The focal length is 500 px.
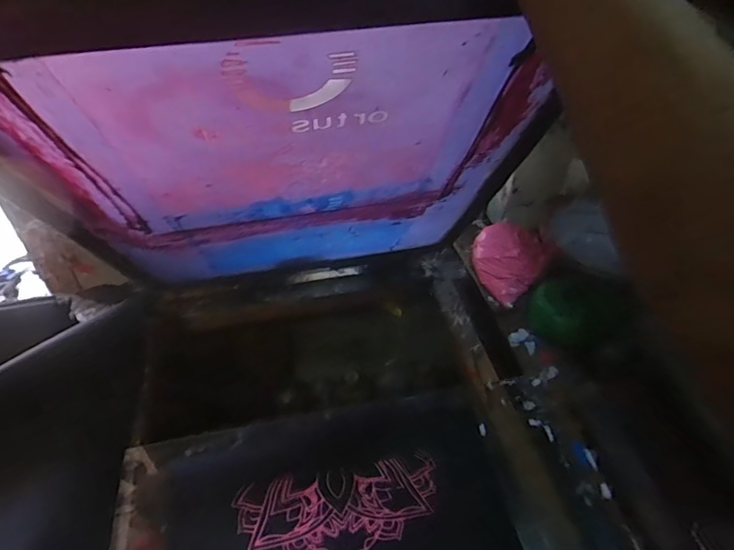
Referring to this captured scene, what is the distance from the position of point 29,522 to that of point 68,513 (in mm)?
41

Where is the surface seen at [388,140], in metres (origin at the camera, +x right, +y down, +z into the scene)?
(0.017, -0.111, 0.410)

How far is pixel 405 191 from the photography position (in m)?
0.519

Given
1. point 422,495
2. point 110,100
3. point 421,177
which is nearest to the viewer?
point 110,100

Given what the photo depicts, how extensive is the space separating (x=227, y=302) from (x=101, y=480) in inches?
11.27

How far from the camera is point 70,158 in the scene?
0.350m

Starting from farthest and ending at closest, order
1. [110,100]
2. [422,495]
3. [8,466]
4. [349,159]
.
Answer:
[8,466]
[422,495]
[349,159]
[110,100]

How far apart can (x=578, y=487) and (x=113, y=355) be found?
60.5cm

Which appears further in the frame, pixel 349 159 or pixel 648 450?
pixel 648 450

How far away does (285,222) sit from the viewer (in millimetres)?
548

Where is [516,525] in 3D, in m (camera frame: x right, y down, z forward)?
(0.160, 0.269, 0.535)

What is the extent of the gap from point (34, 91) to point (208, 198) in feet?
0.589

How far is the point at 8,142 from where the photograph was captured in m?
0.319

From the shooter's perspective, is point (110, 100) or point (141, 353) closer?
point (110, 100)

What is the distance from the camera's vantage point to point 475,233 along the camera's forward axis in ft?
2.882

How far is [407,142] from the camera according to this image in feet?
1.377

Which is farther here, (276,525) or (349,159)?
(276,525)

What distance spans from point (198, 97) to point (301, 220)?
0.828ft

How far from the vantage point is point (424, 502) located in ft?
1.776

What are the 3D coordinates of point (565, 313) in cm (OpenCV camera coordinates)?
(27.4, 5.4, 69.1)

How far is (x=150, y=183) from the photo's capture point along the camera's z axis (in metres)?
0.403

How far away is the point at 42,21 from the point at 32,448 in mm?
581

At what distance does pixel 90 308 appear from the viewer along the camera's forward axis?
74.3cm
